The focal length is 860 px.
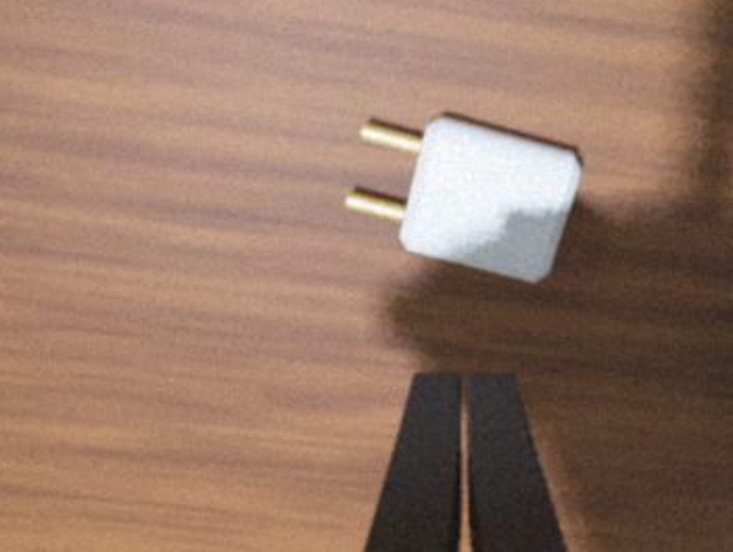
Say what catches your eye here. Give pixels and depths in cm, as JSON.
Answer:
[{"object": "plug", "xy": [481, 197], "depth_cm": 22.9}]

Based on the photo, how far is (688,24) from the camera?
0.223 metres

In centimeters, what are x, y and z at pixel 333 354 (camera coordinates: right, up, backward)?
(-1.0, -2.4, -26.3)

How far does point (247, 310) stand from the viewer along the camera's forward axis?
261mm

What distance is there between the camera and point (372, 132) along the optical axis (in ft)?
0.760

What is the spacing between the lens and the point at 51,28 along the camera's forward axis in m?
0.241

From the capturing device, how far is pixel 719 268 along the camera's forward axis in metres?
0.242

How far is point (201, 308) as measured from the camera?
263mm

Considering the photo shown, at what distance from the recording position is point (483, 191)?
228 millimetres

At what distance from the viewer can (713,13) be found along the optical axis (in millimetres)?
221
